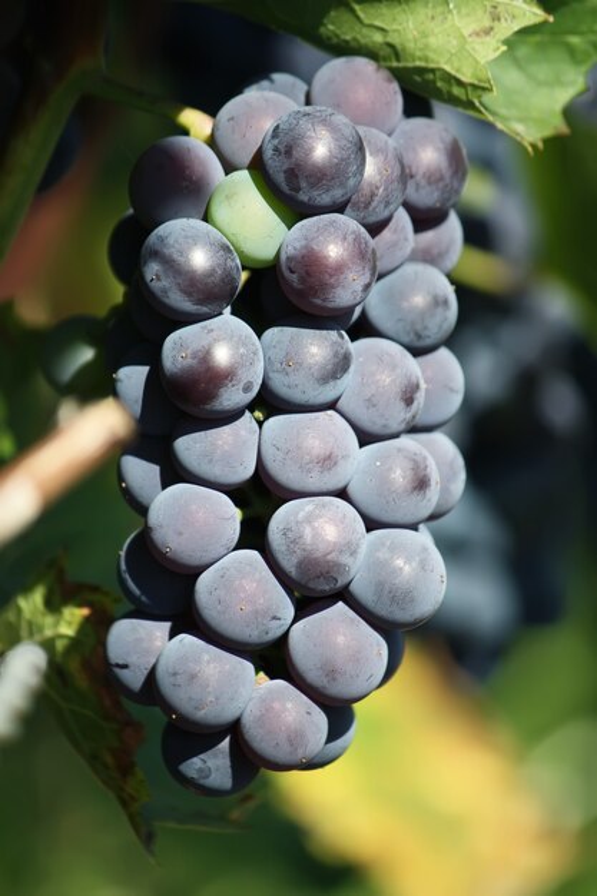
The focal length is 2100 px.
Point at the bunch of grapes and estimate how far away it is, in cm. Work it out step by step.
Location: (284, 417)
Edges: (238, 789), (329, 62)
Apparent size = sqrt((329 - 238)^2 + (789 - 62)^2) = 733 px
Physical size: about 11.1 cm
Depth = focal length * physical size / apparent size = 2100 * 11.1 / 733 = 31.8 cm
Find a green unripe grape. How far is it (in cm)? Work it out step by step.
Location: (251, 218)
Edges: (228, 175), (274, 262)
Apparent size = sqrt((274 - 228)^2 + (262 - 175)^2) = 98 px
Physical size: about 1.5 cm
Depth = focal length * physical size / apparent size = 2100 * 1.5 / 98 = 32.1 cm
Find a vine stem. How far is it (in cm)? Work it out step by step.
Location: (152, 105)
Edges: (89, 80), (212, 128)
Apparent size = sqrt((212 - 89)^2 + (128 - 80)^2) = 132 px
Physical size: about 2.1 cm
Depth = focal length * physical size / apparent size = 2100 * 2.1 / 132 = 33.4 cm
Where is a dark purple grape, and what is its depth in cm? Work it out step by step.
Location: (314, 159)
Edges: (295, 109), (332, 211)
Apparent size = sqrt((332 - 295)^2 + (211 - 109)^2) = 109 px
Physical size: about 1.6 cm
Depth = focal length * physical size / apparent size = 2100 * 1.6 / 109 = 30.8 cm
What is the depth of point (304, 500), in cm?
31.7
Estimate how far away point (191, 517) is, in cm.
31.4
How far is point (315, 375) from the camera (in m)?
0.313
